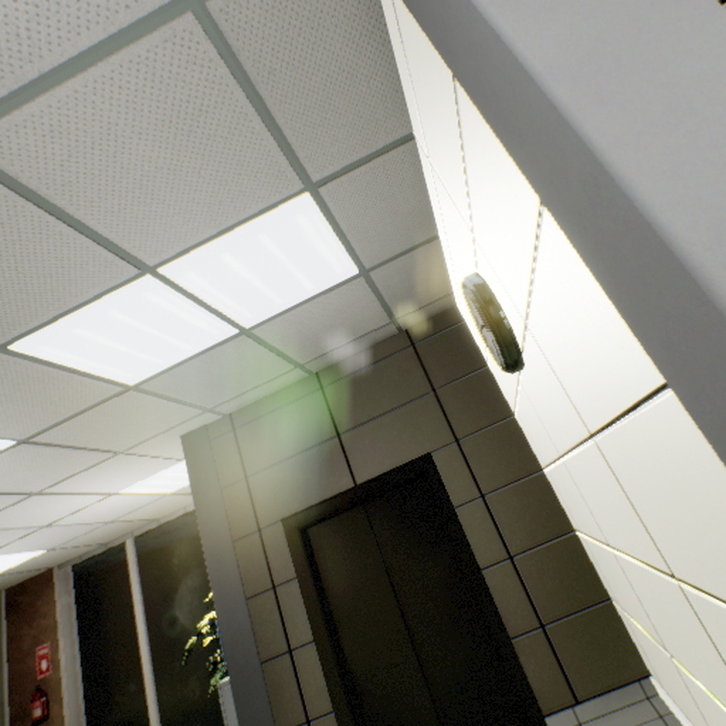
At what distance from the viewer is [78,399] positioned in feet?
11.4

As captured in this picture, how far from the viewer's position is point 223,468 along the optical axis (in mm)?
4639

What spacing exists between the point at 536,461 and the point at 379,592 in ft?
5.74

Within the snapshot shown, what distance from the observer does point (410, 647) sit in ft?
12.6

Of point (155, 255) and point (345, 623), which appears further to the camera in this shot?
point (345, 623)

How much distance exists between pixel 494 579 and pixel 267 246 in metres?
3.08

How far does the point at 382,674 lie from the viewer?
3.86 meters

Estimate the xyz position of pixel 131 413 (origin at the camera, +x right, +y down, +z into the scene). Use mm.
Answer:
(-1952, 409, 3984)

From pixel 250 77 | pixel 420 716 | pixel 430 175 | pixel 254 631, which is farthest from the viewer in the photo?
pixel 254 631

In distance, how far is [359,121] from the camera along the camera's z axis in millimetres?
2083

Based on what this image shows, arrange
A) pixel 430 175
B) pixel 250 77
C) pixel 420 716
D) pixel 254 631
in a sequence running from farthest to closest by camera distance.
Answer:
pixel 254 631 > pixel 420 716 > pixel 430 175 > pixel 250 77

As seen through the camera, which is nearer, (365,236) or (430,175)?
(430,175)

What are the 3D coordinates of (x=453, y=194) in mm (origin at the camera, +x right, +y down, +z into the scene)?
(421, -784, 2036)

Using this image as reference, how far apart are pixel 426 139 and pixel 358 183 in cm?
53

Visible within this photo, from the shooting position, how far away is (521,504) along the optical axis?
149 inches

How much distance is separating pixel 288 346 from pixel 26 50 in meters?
2.66

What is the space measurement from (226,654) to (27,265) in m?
3.54

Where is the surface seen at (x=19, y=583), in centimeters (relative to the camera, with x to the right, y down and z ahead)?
(-574, 365, 818)

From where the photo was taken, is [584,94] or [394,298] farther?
[394,298]

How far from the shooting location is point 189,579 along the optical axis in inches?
296

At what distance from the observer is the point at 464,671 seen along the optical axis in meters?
3.70

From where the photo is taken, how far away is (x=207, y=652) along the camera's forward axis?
7.12 meters

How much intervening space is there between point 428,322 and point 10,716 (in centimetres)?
888
